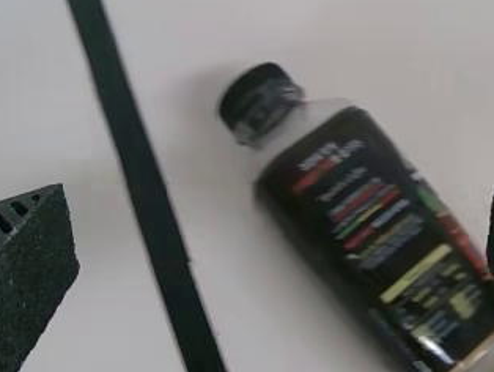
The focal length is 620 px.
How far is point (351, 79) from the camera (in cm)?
36.1
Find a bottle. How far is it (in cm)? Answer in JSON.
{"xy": [357, 210], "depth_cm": 26.4}
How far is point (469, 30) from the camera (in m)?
0.380
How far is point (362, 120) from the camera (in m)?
0.280
